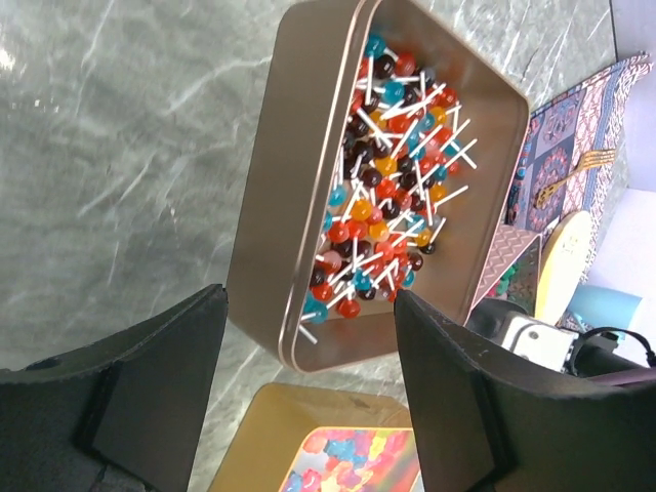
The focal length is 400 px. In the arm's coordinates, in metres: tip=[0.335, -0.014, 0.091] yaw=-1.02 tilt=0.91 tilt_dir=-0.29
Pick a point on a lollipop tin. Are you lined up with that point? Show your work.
Lollipop tin: pixel (277, 256)
Where the gripper would land, going straight down: (206, 244)
Offset right in the image ≈ 0.015 m
Offset up in the image ≈ 0.000 m
Image right, in the arm's axes = (cos(yaw), sin(yaw)) = (cos(-1.02), sin(-1.02)) = (0.523, -0.852)
Image up, in the arm's axes = (-sin(yaw), cos(yaw)) = (0.852, 0.523)
Move = offset right × image right + offset up × image up = 0.015 × (0.523, -0.852) + 0.000 × (0.852, 0.523) = (0.008, -0.013) m
Goal = tip + move = (0.335, -0.014) + (0.008, -0.013) = (0.343, -0.027) m
Distance to move = √(0.008² + (-0.013)²) = 0.015 m
Lined up (within 0.02 m)? 0.015 < 0.02, so yes
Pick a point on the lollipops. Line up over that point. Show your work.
Lollipops: pixel (395, 195)
Where the gripper would land, going straight down: (206, 244)
Offset right in the image ≈ 0.144 m
Offset up in the image ≈ 0.008 m
Image right, in the arm's axes = (cos(yaw), sin(yaw)) = (cos(-1.02), sin(-1.02)) = (0.523, -0.852)
Image up, in the arm's axes = (-sin(yaw), cos(yaw)) = (0.852, 0.523)
Move = offset right × image right + offset up × image up = 0.144 × (0.523, -0.852) + 0.008 × (0.852, 0.523) = (0.082, -0.119) m
Goal = tip + move = (0.335, -0.014) + (0.082, -0.119) = (0.417, -0.133) m
Distance to move = √(0.082² + (-0.119)²) = 0.145 m
Lined up already (within 0.02 m)? 0.145 ≥ 0.02, so no
